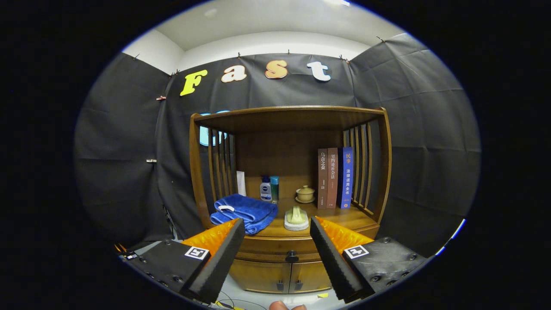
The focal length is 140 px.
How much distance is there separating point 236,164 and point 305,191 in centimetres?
36.4

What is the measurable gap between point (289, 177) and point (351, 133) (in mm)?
370

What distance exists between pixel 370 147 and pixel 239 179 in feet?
1.790

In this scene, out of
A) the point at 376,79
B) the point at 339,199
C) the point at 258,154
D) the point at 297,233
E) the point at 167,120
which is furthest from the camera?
the point at 167,120

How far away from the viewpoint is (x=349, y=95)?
41.12 inches

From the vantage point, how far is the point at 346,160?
473 mm

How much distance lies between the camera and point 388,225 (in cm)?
69.6

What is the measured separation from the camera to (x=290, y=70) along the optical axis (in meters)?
1.038

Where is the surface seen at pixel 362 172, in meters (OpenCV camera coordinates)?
(0.308, 0.048, 0.457)

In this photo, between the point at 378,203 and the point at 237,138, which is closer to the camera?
the point at 378,203

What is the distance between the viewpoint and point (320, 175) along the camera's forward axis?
0.504 metres

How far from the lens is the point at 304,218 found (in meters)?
0.399

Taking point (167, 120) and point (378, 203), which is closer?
point (378, 203)

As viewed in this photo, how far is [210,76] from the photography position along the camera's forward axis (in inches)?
39.05

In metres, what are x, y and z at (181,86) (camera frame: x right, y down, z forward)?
(-0.979, -0.860, 0.965)

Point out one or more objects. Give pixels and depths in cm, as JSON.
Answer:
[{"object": "dark round knob", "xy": [292, 257], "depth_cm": 30.0}, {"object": "saucer", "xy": [305, 194], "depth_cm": 57.4}, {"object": "wooden cabinet", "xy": [289, 181], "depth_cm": 67.3}, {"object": "countertop", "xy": [348, 217], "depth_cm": 40.9}, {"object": "scrub brush", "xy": [296, 218], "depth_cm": 37.8}, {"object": "folded blue towel", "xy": [246, 212], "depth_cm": 39.1}]

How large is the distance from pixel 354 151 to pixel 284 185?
371 millimetres

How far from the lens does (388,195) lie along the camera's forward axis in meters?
0.753
